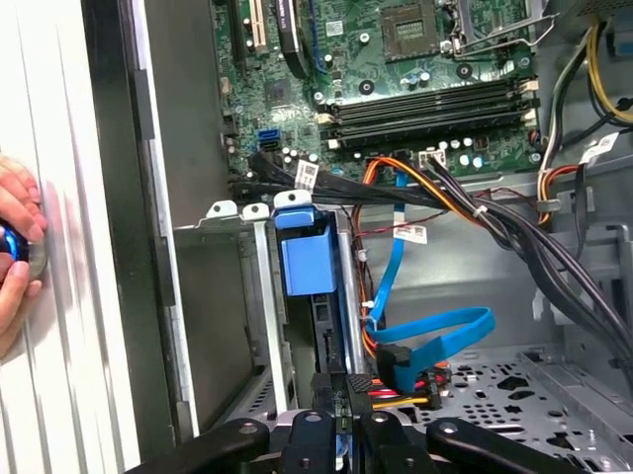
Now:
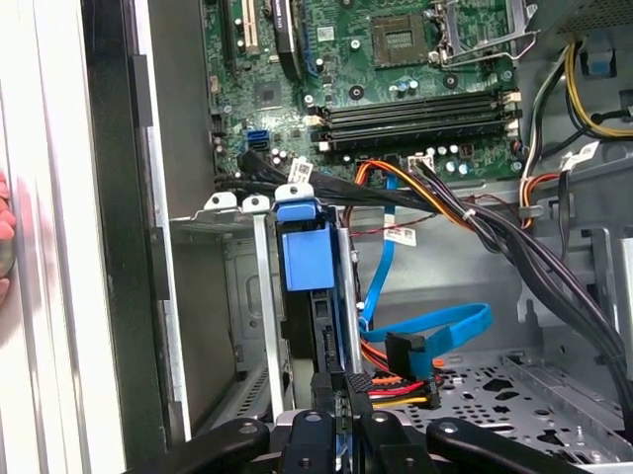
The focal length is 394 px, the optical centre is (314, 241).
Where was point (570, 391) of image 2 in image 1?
[586, 392]
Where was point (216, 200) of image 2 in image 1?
[217, 209]
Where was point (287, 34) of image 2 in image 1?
[291, 33]
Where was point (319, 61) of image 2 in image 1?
[328, 57]
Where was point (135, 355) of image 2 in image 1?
[145, 358]
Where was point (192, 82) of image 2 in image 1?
[202, 86]
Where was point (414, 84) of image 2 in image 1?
[426, 76]
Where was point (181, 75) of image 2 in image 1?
[189, 80]
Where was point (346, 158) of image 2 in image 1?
[357, 155]
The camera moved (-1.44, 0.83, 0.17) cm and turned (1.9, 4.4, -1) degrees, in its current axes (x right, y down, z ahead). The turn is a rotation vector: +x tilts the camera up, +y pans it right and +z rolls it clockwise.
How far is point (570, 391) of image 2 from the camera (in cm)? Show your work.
Match in image 1: (586, 392)
Lens distortion: small
Corrected for the turn = (586, 392) rotated by (-1.9, -4.4, 1) degrees = (544, 404)
Parallax in x = 544 − 570 = -26 px
Pixels from centre = 544 − 314 = 230 px
Depth = (focal length × move right − pixels from centre × move ahead) ÷ parallax = (394 × (-1.44) − 230 × 0.17) ÷ (-26) = (-567.36 − 39.1) ÷ (-26) = -606.46 ÷ (-26) = 23.3 cm
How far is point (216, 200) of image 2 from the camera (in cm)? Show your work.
Match in image 1: (217, 209)
Lens distortion: small
Corrected for the turn = (217, 209) rotated by (-1.9, -4.4, 1) degrees = (185, 220)
Parallax in x = 185 − 216 = -31 px
Pixels from centre = 185 − 314 = -129 px
Depth = (focal length × move right − pixels from centre × move ahead) ÷ parallax = (394 × (-1.44) − (-129) × 0.17) ÷ (-31) = (-567.36 − (-21.93)) ÷ (-31) = -545.43 ÷ (-31) = 17.6 cm
